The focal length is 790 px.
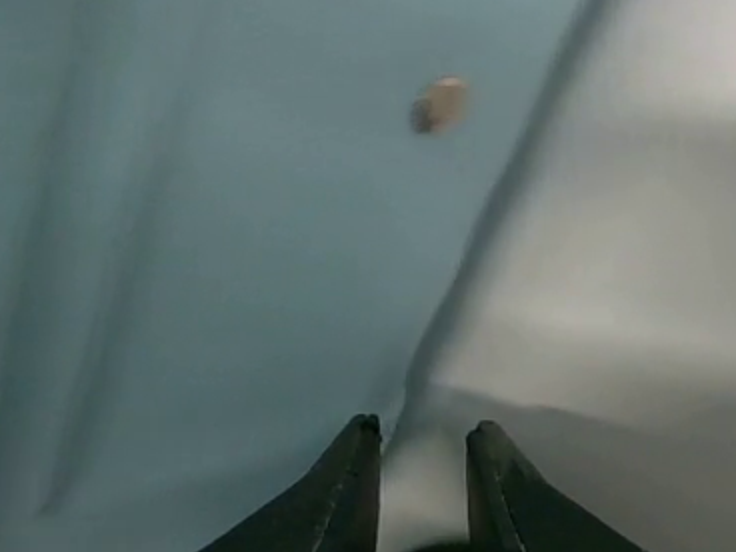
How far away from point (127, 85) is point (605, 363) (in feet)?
0.32

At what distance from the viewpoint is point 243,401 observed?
0.522 feet

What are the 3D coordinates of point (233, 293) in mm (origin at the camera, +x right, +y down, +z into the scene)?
(-25, 3, 151)

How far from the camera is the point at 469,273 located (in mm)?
162

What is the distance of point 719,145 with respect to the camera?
132mm

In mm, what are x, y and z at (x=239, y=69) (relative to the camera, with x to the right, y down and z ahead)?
(-22, -35, 139)

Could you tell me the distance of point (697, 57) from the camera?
134 mm

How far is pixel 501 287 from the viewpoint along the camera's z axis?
0.16m

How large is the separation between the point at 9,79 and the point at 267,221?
47 millimetres

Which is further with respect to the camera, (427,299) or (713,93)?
(427,299)

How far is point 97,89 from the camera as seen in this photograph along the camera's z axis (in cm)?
13.4

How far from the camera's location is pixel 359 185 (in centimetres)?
15.1

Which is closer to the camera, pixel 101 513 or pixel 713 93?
pixel 713 93

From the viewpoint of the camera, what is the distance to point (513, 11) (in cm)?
14.5

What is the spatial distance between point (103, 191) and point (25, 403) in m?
0.04

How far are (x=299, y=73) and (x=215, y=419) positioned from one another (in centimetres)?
6.9
